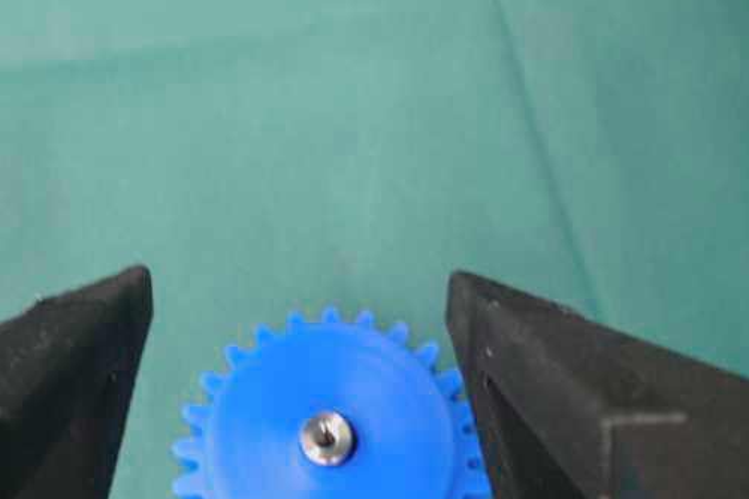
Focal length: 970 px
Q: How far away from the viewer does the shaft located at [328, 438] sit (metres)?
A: 0.223 m.
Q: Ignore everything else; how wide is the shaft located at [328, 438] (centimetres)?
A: 1.2 cm.
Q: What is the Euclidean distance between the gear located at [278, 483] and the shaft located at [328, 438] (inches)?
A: 0.6 in.
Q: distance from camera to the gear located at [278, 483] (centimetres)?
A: 22.2 cm.
